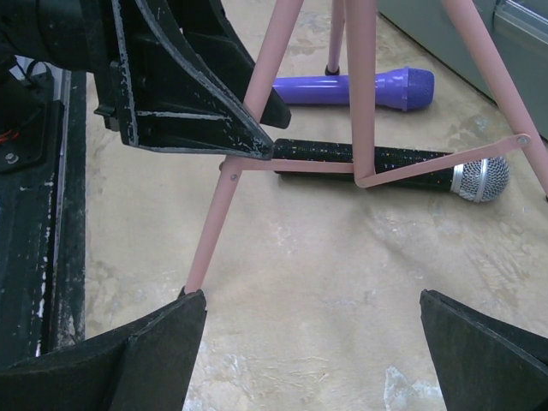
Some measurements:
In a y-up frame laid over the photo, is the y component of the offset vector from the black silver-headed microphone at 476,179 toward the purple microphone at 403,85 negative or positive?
Positive
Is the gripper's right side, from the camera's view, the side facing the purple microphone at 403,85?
Yes
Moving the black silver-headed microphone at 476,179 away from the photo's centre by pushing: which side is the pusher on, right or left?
Left
